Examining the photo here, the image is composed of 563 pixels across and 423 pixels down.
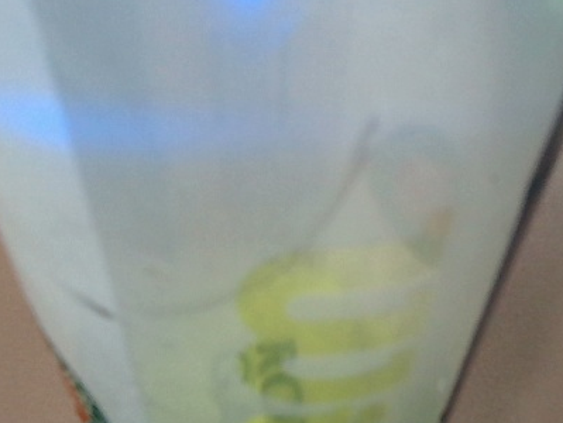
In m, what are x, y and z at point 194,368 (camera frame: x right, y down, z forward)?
(-0.012, 0.021, 0.072)

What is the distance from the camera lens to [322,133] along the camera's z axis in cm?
5.8

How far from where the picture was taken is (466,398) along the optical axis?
211 millimetres

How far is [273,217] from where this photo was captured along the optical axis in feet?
0.20

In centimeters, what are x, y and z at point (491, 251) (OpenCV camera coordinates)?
(8.1, 1.6, 20.6)

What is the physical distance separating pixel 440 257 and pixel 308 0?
4.1 centimetres

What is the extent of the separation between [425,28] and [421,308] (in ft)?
0.12

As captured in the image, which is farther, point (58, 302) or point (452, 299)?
point (452, 299)

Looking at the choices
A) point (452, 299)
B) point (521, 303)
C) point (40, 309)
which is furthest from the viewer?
point (521, 303)

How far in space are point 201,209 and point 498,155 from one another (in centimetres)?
4.5

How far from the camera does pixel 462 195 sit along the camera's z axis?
0.07m

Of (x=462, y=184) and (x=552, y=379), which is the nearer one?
(x=462, y=184)

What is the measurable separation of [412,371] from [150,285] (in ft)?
0.15

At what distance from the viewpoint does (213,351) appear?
70mm

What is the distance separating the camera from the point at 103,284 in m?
0.07

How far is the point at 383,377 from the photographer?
0.252 ft

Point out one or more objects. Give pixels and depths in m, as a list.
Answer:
- ball (322, 363): 0.072 m

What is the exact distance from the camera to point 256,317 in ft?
0.22
